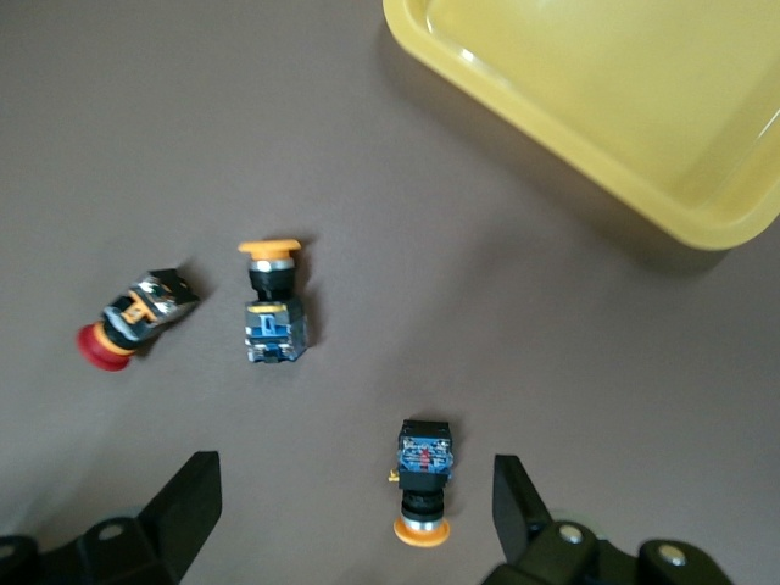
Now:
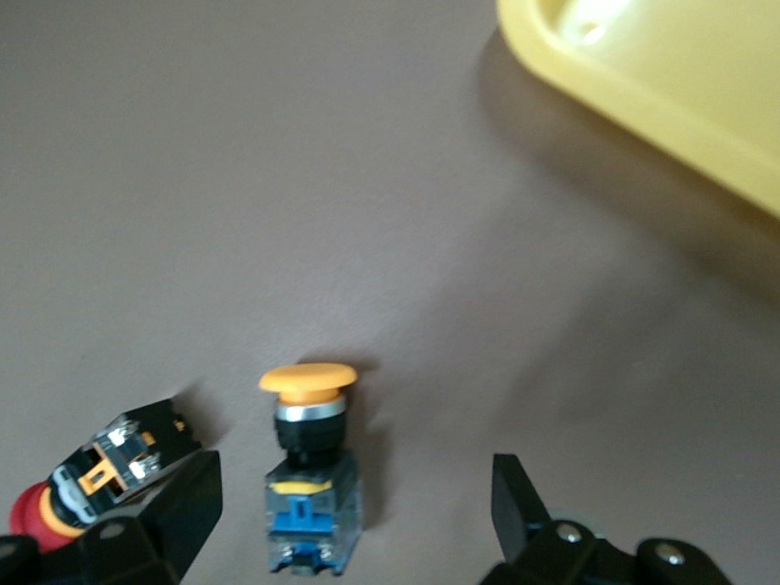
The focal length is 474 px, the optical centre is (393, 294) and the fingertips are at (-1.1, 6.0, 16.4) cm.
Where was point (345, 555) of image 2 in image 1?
[297, 353]
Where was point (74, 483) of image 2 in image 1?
[119, 316]
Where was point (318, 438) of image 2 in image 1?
[277, 280]
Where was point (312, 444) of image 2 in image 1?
[273, 284]
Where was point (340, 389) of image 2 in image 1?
[291, 252]
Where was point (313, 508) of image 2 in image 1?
[276, 323]
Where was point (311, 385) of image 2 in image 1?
[271, 247]
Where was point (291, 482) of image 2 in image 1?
[261, 305]
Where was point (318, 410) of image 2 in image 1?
[277, 264]
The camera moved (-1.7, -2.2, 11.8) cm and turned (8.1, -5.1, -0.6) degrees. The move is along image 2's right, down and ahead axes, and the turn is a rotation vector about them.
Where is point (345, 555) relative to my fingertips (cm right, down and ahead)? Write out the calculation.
In image 1: (297, 353)
Lens distortion: small
Corrected for the turn = (297, 353) rotated by (-8.1, 5.1, 0.6) degrees = (337, 421)
Shift in y = 421 - 555 = -134 px
Pixels from centre = 421 - 294 = 127 px
Depth = (focal length · move down - pixels from centre · move ahead) / shift = (474 · (-2.2) - 127 · 11.8) / (-134) = (-1042.8 - 1498.6) / (-134) = -2541.4 / (-134) = 19.0 cm
Right of the camera = (x - centre x) · depth / focal length = (345 - 393) · 19.0 / 474 = -1.9 cm
Down from the camera = (y - centre y) · depth / focal length = (555 - 294) · 19.0 / 474 = 10.5 cm
Offset = (right, down, depth) - fingertips = (-1.9, 10.5, 19.0) - (-1.1, 6.0, 16.4) = (-0.8, 4.5, 2.6) cm
Between the fingers? no
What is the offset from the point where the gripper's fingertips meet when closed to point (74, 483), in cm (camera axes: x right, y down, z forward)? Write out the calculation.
In image 1: (119, 316)
Lens distortion: small
Corrected for the turn = (119, 316) rotated by (-8.1, 5.1, 0.6) degrees = (168, 379)
Shift in y = 379 - 483 = -104 px
Pixels from centre = 379 - 294 = 85 px
Depth = (focal length · move down - pixels from centre · move ahead) / shift = (474 · (-2.2) - 85 · 11.8) / (-104) = (-1042.8 - 1003) / (-104) = -2045.8 / (-104) = 19.7 cm
Right of the camera ≈ -13.5 cm
Down from the camera ≈ 7.9 cm
Offset = (right, down, depth) - fingertips = (-13.5, 7.9, 19.7) - (-1.1, 6.0, 16.4) = (-12.4, 1.9, 3.3) cm
Between the fingers? no
